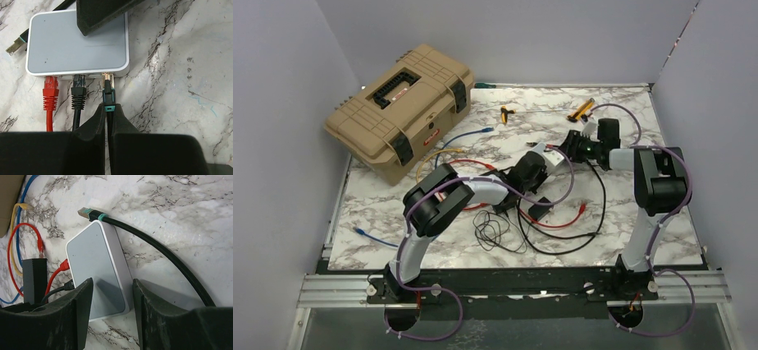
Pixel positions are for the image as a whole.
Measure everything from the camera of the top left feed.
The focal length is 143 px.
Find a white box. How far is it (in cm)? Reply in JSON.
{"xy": [72, 43], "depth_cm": 13.7}
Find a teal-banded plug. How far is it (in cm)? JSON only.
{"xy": [108, 93], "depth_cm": 13.2}
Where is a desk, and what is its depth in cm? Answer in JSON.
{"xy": [182, 73], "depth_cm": 14.8}
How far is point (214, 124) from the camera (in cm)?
13.9
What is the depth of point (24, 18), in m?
0.18
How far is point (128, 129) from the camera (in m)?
0.08
